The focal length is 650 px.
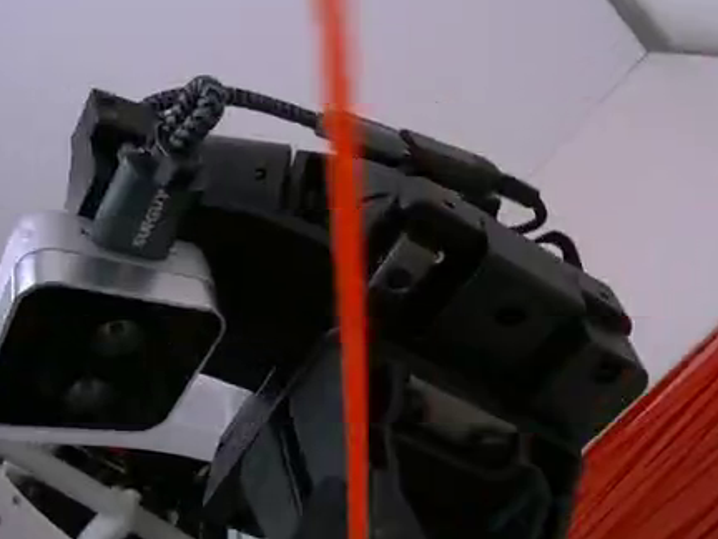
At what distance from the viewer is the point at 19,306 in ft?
0.385

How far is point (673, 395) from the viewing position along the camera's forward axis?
0.468 meters

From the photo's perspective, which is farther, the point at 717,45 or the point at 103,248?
the point at 717,45

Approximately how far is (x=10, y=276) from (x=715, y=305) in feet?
1.670

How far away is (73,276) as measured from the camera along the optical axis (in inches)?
4.69

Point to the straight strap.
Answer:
[331,113]

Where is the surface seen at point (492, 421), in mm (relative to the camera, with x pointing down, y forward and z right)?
(33, 141, 29)

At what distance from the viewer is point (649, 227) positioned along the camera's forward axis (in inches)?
24.26

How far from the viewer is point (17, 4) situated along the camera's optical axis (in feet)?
2.249

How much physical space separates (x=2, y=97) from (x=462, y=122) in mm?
531

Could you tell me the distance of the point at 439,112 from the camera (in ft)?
2.628

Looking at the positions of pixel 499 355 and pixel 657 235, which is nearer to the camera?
pixel 499 355

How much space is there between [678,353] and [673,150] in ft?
0.849

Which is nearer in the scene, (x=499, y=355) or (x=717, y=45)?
(x=499, y=355)

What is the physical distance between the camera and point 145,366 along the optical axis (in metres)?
0.136

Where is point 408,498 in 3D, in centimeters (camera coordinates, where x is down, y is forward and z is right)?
(4.9, 13.9, 1.0)

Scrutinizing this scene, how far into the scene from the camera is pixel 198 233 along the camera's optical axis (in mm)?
144

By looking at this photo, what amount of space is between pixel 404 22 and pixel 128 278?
27.71 inches
